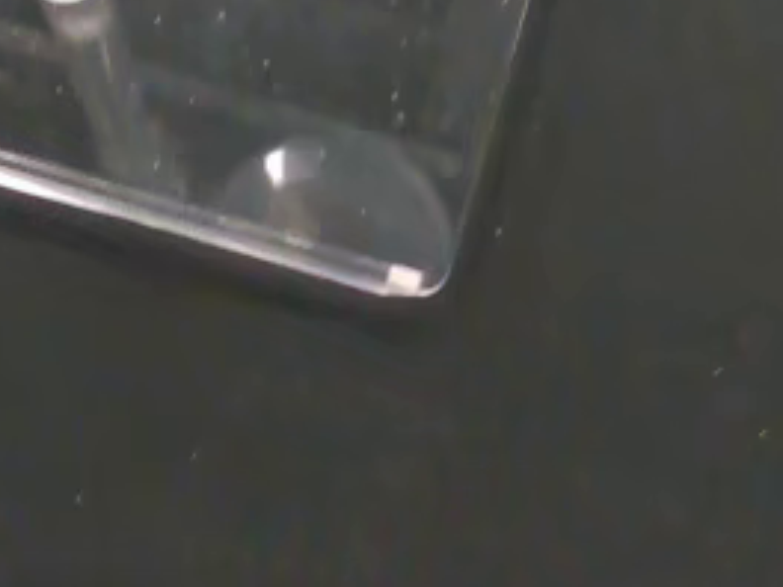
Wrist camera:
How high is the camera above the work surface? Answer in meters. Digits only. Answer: 0.375
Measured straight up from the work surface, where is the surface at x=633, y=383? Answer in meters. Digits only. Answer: 0.000
